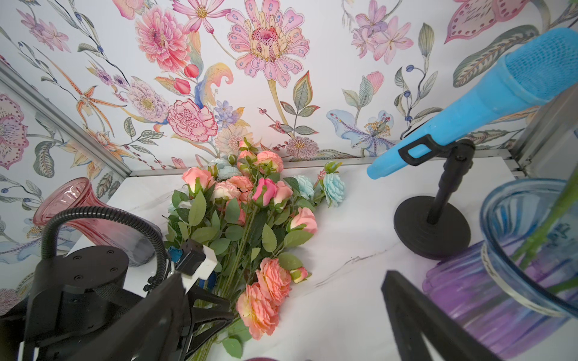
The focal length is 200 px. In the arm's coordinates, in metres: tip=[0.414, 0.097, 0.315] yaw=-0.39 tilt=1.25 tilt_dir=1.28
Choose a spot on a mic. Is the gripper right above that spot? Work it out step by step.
Mic: pixel (520, 75)
Spot straight below the gripper: (337, 353)
Offset right in the image ≈ 0.191 m
Offset up in the image ≈ 0.135 m
Image right, in the arm's axes = (cos(yaw), sin(yaw)) = (cos(-0.39), sin(-0.39)) = (0.925, -0.380)
Image up, in the arm's axes = (-sin(yaw), cos(yaw)) = (0.380, 0.925)
Move = offset right * image right + offset up * image up = 0.191 * (0.925, -0.380) + 0.135 * (0.380, 0.925) = (0.228, 0.052) m
New position = tip + move = (0.414, 0.097) + (0.228, 0.052) = (0.642, 0.149) m
Distance to move = sqrt(0.228^2 + 0.052^2) = 0.234 m
Lined up (within 0.02 m)? 0.234 >= 0.02, so no
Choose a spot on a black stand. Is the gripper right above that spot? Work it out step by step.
Black stand: pixel (430, 224)
Spot straight below the gripper: (337, 353)
Offset right in the image ≈ 0.192 m
Offset up in the image ≈ 0.160 m
Image right, in the arm's axes = (cos(yaw), sin(yaw)) = (cos(-0.39), sin(-0.39)) = (0.925, -0.380)
Image up, in the arm's axes = (-sin(yaw), cos(yaw)) = (0.380, 0.925)
Move = offset right * image right + offset up * image up = 0.192 * (0.925, -0.380) + 0.160 * (0.380, 0.925) = (0.238, 0.075) m
New position = tip + move = (0.414, 0.097) + (0.238, 0.075) = (0.652, 0.172) m
Distance to move = sqrt(0.238^2 + 0.075^2) = 0.250 m
Lined up (within 0.02 m)? 0.250 >= 0.02, so no
